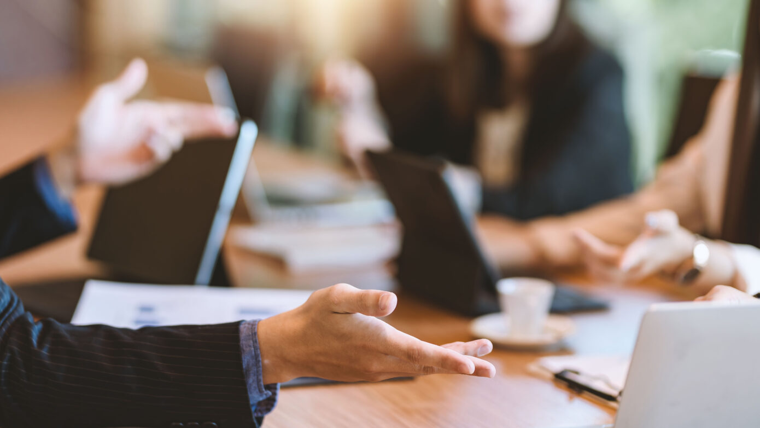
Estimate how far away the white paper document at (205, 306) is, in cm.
204.3
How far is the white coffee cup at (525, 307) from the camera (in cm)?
201.1
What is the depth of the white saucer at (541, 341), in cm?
202.3
